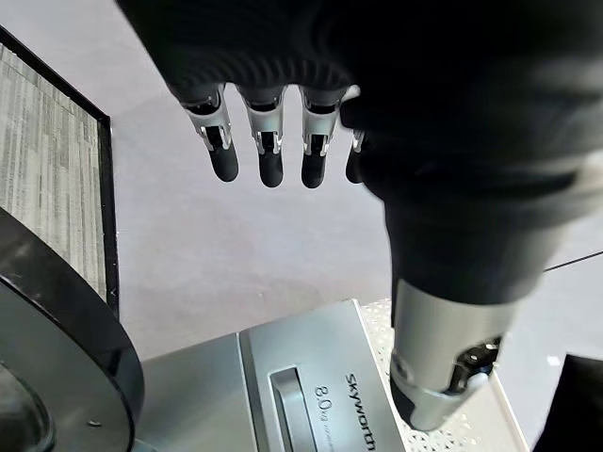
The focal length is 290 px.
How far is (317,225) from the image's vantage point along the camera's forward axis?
899 mm

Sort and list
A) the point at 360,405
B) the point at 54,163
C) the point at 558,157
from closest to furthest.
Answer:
1. the point at 558,157
2. the point at 360,405
3. the point at 54,163

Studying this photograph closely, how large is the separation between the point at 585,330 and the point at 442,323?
0.964 meters

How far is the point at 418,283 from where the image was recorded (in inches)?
3.17

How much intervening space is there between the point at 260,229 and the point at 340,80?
2.830ft

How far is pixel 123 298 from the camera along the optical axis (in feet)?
2.920

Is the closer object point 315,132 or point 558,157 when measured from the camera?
point 558,157

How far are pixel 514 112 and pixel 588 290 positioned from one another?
1.017m

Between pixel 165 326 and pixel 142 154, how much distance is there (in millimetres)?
599

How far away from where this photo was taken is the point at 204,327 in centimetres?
84.4

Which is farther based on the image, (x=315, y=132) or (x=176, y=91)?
(x=315, y=132)

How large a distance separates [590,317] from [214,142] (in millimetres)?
1010

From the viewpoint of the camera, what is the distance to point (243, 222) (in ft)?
3.032

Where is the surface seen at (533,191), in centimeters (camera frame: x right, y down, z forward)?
(4.5, -1.0, 5.9)

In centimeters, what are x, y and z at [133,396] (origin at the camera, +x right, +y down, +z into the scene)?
(-12.5, 11.1, 21.3)

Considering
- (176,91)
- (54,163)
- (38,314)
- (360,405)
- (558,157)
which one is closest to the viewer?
(558,157)

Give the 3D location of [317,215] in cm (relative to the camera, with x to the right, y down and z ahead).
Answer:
(3.0, -8.7, 90.8)

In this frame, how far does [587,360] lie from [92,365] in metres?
0.245

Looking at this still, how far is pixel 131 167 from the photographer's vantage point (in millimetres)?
1021

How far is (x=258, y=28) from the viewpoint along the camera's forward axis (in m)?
0.054

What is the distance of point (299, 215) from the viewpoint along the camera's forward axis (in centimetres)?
91.4

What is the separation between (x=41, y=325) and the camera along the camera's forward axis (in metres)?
0.149

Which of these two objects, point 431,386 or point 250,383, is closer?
point 431,386
